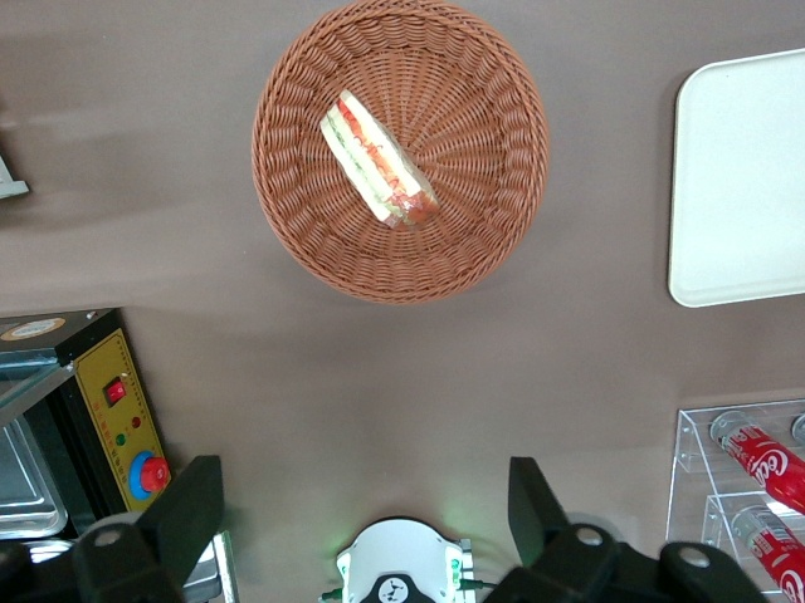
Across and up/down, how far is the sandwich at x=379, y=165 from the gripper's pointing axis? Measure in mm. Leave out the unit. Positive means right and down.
[-10, -132]
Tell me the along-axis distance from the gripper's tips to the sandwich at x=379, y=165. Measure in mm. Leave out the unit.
296
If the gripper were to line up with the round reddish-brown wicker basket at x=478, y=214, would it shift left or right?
right
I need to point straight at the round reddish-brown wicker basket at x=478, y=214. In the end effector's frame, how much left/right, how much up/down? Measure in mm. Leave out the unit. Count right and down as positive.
[94, -92]
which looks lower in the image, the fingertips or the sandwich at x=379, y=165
the fingertips
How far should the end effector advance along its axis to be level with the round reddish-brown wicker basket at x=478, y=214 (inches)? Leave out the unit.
15.5
